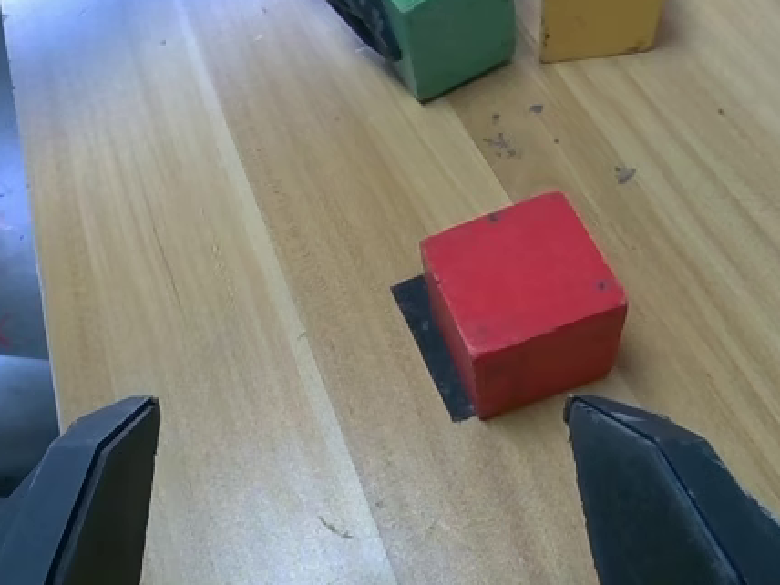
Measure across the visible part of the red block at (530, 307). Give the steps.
Actual span ≈ 5.4 cm
Endpoints: (495, 214), (561, 391)
Span in pixels = √((561 − 495)² + (391 − 214)²) = 189 px
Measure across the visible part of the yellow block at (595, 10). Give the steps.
Actual span ≈ 4.1 cm
Endpoints: (543, 10), (660, 10)
Span in pixels = 660 − 543 = 117 px
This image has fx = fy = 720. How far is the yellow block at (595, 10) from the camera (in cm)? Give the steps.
Depth = focal length × actual span ÷ span in pixels = 720 × 4.1 ÷ 117 = 25.2 cm
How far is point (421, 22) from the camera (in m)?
0.25
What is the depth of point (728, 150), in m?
0.23
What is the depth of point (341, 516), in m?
0.21
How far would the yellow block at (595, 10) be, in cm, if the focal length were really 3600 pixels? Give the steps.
Depth = focal length × actual span ÷ span in pixels = 3600 × 4.1 ÷ 117 = 126.2 cm
